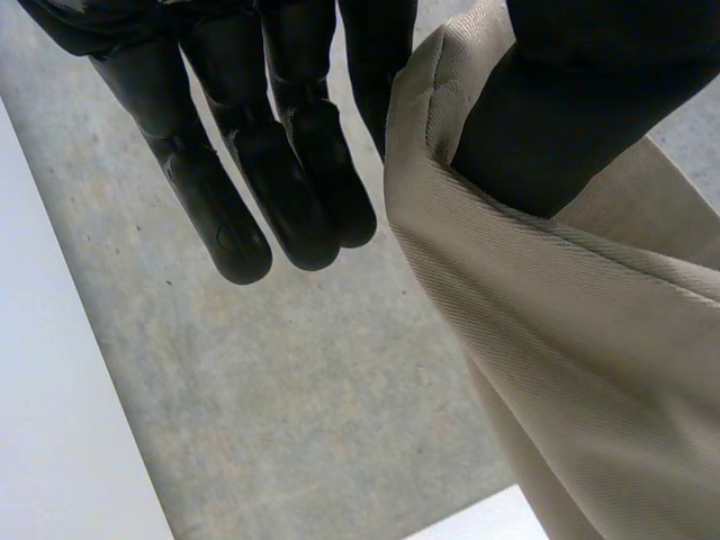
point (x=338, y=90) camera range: 26.6 in.
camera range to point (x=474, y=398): 25.3 in.
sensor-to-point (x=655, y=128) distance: 27.2 in.
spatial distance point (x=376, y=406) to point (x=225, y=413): 8.5 in.
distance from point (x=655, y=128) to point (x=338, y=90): 19.8 in.
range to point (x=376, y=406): 25.0 in.
